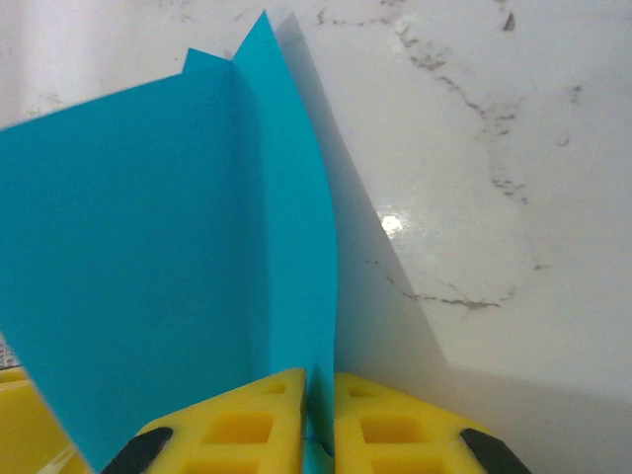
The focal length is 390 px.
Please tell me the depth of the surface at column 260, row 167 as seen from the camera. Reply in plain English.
10.1 centimeters from the camera.

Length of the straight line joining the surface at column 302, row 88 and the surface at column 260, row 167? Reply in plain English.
Close to 2.2 centimeters.

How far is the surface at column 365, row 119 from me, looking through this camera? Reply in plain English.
8.5 centimeters.

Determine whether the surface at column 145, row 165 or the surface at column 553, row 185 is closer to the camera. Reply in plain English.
the surface at column 553, row 185

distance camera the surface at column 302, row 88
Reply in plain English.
I'd say 9.6 centimeters.

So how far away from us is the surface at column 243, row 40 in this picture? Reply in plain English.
Maybe 10.0 centimeters.

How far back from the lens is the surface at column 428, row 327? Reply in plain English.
Approximately 7.9 centimeters.

